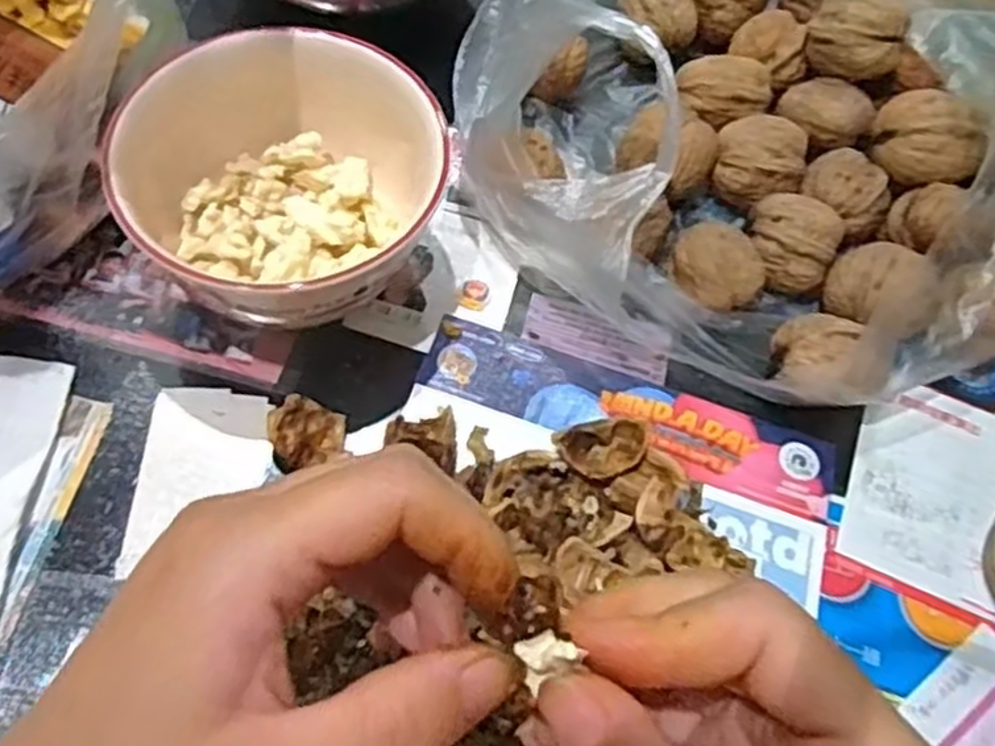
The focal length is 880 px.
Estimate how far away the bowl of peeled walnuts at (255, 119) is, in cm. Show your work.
Endpoints: (100, 170), (450, 170)
Real size ≈ 13.2 cm
Size in pixels = 450 - 100 = 350 px
Distance from the camera = focal length × real size / size in pixels = 880 × 13.2 / 350 = 33.2 cm
